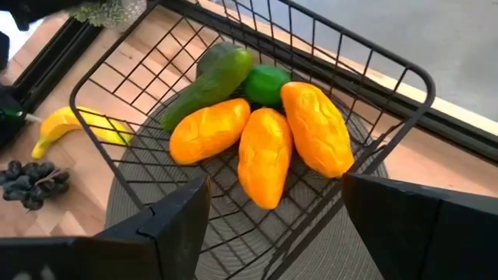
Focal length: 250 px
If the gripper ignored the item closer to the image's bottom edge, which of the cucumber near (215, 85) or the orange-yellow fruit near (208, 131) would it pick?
The cucumber
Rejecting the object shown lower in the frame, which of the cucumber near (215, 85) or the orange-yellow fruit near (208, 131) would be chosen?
The cucumber
